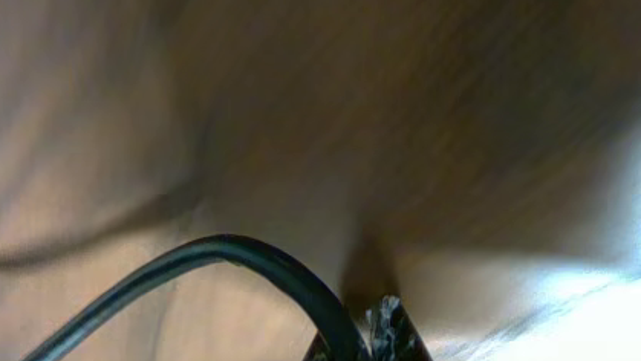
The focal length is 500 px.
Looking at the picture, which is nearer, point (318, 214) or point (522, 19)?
point (522, 19)

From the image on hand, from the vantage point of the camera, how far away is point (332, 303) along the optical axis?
0.294 ft

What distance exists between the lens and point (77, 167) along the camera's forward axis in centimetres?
10.0

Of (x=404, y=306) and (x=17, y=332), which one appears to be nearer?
(x=404, y=306)

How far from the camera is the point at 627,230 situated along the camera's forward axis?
7.1cm

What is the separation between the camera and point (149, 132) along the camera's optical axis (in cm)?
9.0

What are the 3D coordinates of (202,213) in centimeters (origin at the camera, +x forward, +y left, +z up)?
(9.6, 2.2, -0.6)

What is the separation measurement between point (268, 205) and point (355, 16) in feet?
0.123

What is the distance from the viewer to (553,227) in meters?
0.075

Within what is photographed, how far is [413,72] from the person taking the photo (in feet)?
0.229

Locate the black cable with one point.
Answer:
(149, 282)

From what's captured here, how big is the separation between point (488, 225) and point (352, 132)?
1.04 inches

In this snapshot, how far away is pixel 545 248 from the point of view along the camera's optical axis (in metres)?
0.077

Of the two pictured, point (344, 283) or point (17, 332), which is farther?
point (17, 332)

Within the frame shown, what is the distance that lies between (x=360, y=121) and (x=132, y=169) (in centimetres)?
4.6

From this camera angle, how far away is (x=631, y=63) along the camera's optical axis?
0.060 metres

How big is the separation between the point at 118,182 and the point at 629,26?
89mm

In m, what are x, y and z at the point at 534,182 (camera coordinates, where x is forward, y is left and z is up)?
(0.072, -0.032, 0.000)
